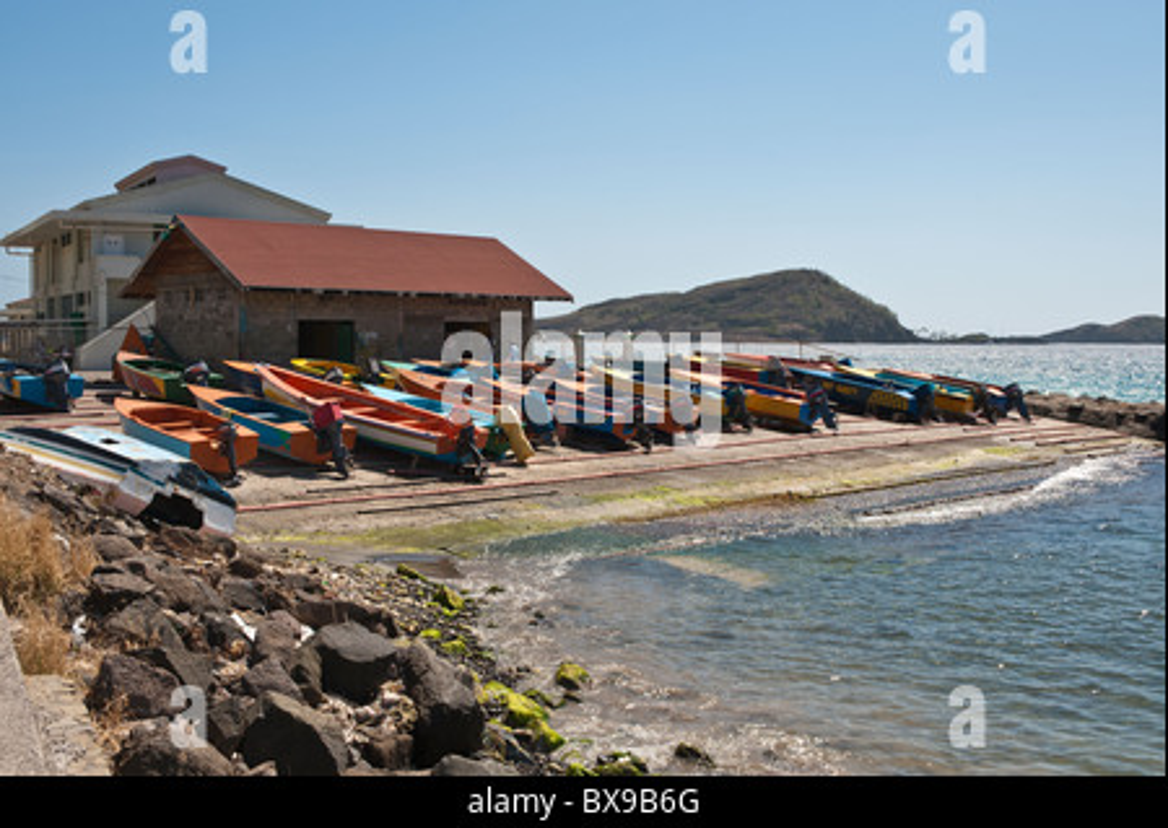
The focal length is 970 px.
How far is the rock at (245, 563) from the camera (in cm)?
997.7
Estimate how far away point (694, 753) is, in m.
7.957
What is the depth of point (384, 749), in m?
6.564
